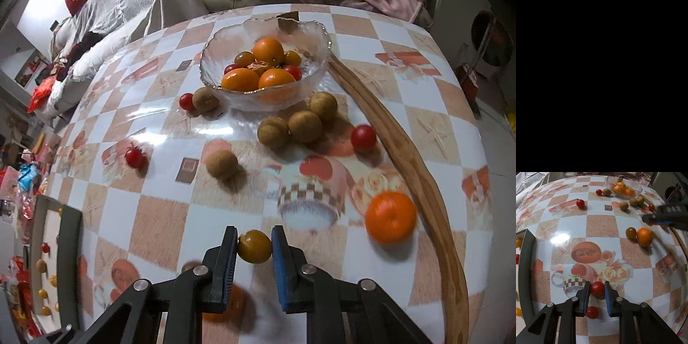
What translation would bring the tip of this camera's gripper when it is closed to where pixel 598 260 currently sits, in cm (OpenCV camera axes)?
(0.2, -3.7, 1.2)

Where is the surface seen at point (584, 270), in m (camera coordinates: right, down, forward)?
(-0.030, 0.020, 0.133)

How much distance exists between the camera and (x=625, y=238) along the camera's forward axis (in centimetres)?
16.0

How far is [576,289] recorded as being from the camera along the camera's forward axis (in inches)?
4.82

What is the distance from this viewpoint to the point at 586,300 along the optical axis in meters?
0.07

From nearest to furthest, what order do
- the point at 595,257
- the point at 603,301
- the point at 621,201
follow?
the point at 603,301 < the point at 595,257 < the point at 621,201

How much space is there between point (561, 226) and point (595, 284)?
14.2cm

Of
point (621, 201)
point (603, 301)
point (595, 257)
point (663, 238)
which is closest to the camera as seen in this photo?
point (603, 301)

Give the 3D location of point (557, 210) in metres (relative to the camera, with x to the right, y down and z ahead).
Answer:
(-0.119, -0.133, 0.170)

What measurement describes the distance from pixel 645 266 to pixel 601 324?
137mm

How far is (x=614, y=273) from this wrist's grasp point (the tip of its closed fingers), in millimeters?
33

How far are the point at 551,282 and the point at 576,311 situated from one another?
0.09 meters

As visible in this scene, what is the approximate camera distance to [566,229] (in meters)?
0.15

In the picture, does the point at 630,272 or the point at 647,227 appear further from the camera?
the point at 647,227

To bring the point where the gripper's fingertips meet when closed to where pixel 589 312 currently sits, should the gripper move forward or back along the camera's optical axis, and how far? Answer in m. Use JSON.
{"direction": "back", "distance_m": 0.029}

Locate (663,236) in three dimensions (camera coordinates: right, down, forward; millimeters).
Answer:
(179, -62, 180)

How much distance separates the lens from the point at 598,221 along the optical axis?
0.544 feet

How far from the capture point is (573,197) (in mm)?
190

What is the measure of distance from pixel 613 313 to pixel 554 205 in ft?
0.93

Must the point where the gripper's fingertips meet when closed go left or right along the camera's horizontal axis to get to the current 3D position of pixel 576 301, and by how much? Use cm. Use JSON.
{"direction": "left", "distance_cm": 1.7}

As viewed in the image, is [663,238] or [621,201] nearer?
[663,238]

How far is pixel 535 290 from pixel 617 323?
16.7cm

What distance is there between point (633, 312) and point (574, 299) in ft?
0.20

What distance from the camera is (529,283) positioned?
0.11 m

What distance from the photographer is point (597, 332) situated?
4.00 inches

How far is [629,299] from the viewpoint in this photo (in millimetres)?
125

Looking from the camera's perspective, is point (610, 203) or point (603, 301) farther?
point (610, 203)
